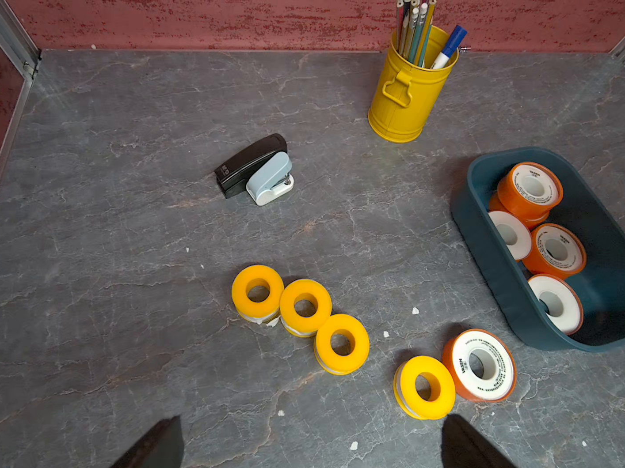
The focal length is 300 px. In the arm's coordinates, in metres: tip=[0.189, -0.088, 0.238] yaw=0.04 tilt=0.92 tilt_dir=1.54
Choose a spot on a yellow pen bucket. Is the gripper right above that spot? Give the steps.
Yellow pen bucket: at (408, 85)
Where the gripper would land: (287, 420)
Error right in the image ≈ 0.145 m
Error up in the image ≈ 0.367 m
Image right, in the arm's axes = (cos(yaw), sin(yaw)) = (cos(0.04), sin(0.04)) = (0.999, 0.040)
Image up, in the arm's axes = (-sin(yaw), cos(yaw)) = (-0.040, 0.999)
Move = error right × image right + error up × image up = 0.145 × (0.999, 0.040) + 0.367 × (-0.040, 0.999) = (0.130, 0.372) m
Goal = tip + move = (0.189, -0.088) + (0.130, 0.372) = (0.319, 0.284) m
Distance to move = √(0.130² + 0.372²) = 0.394 m
Lined up (within 0.02 m)? 0.394 ≥ 0.02, so no
